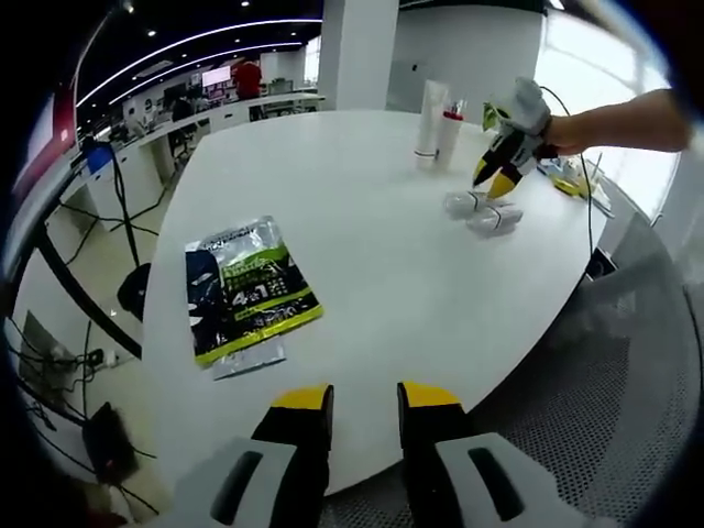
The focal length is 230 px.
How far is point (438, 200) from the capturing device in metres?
0.330

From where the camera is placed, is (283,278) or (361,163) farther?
(361,163)

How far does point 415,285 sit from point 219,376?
0.185 m

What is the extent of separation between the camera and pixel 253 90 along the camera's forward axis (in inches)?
101.02

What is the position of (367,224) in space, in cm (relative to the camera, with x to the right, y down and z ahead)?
(0.7, -6.1, 26.9)

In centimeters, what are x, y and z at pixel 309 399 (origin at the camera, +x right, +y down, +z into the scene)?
(-2.3, 5.3, 8.9)

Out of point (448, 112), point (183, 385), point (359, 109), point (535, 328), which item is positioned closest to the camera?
point (183, 385)

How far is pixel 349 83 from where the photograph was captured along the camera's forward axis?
2.015 meters

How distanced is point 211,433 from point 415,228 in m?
0.291

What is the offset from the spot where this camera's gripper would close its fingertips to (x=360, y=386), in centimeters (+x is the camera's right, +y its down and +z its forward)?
(0.1, 2.5, 2.4)

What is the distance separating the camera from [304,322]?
0.178m

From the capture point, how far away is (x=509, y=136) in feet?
0.830

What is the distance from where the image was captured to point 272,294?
0.618 feet

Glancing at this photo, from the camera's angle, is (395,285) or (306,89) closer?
(395,285)

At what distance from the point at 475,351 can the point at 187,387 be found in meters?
0.234

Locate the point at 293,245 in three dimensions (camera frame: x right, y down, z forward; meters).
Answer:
(-0.072, -0.033, 0.234)

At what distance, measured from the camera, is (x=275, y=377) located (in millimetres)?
146

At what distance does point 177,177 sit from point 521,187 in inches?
129.27

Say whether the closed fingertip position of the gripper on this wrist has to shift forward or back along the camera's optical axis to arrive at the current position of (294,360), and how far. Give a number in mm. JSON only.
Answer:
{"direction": "forward", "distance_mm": 32}

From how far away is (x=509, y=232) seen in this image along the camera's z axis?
0.979 ft

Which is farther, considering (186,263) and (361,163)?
(361,163)

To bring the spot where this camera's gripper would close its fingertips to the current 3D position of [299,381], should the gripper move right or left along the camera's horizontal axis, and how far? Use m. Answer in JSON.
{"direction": "left", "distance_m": 0.041}

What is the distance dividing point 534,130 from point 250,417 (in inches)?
17.07

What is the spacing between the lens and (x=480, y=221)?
0.283 m

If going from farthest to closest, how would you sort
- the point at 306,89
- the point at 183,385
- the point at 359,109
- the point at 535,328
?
1. the point at 306,89
2. the point at 359,109
3. the point at 535,328
4. the point at 183,385

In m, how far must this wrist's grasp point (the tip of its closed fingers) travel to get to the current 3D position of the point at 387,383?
0.042

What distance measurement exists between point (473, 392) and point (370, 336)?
9.4 cm
